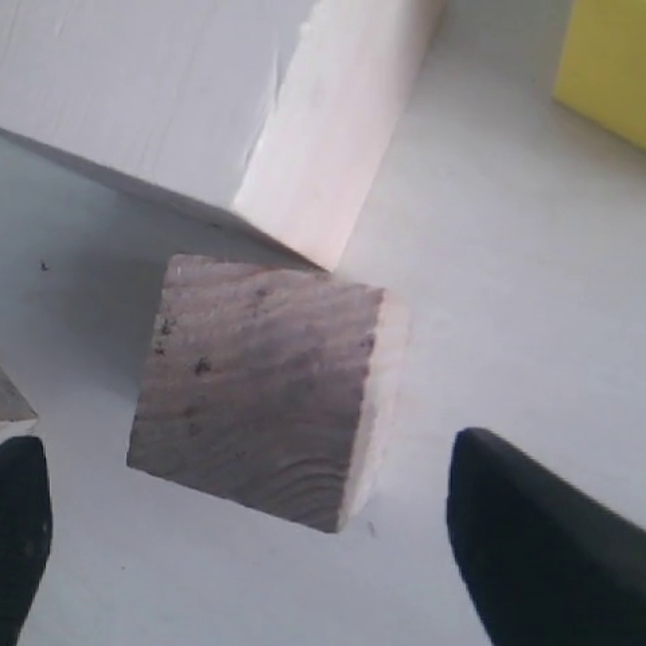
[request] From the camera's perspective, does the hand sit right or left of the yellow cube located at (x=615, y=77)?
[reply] left
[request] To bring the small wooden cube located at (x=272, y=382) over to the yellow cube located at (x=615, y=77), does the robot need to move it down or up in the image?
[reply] up
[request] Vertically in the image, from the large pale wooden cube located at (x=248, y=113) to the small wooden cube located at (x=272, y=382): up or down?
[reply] down
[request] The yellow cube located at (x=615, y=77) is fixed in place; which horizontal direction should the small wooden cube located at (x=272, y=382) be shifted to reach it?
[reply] right
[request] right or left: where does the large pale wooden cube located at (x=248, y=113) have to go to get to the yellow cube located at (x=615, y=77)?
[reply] right
